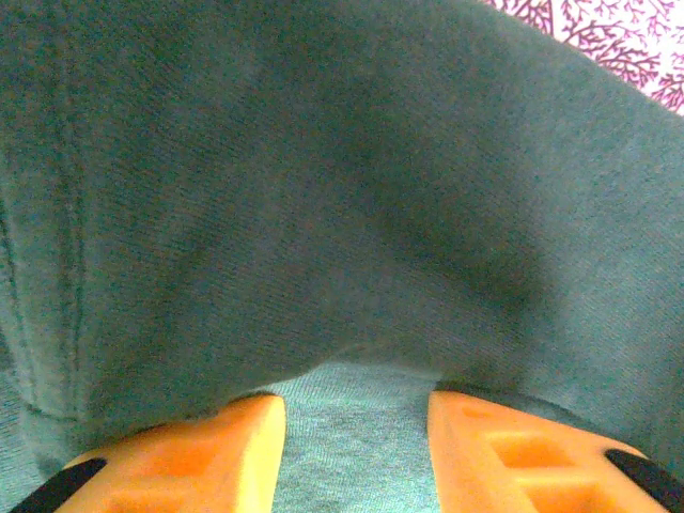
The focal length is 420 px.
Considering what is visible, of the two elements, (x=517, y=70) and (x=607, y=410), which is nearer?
(x=517, y=70)

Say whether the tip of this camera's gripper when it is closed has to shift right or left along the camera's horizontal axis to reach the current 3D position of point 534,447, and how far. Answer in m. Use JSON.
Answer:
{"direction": "right", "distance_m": 0.031}

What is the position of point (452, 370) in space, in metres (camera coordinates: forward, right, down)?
(0.085, 0.022, 0.023)

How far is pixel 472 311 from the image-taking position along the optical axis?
0.268 ft

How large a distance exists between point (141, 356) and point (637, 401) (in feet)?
0.35

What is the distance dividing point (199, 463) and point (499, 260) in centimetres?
6.3

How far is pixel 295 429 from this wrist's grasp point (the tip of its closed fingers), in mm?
14

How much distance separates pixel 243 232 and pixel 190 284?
13 mm

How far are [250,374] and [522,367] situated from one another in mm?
56

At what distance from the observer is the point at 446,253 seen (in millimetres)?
77

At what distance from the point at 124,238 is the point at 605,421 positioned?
108mm

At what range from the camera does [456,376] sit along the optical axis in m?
0.09

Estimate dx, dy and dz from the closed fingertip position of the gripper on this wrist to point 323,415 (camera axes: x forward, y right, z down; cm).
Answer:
(0.0, -0.7, 0.1)

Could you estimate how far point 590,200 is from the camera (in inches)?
3.13

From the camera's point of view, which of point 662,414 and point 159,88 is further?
point 662,414

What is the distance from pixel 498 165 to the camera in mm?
71

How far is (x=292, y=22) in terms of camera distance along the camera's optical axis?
0.204 ft

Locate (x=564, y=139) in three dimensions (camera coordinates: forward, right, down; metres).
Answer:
(0.076, 0.040, -0.022)

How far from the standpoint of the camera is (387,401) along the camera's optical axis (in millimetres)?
94

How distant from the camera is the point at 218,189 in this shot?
0.07 metres

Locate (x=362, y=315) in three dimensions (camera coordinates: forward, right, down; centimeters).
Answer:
(7.8, 0.3, 1.1)

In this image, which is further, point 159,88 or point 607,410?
point 607,410

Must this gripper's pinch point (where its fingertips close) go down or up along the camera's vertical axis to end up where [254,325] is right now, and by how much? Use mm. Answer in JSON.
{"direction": "up", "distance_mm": 22}

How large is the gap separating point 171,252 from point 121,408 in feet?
0.10

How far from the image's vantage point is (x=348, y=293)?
76 millimetres
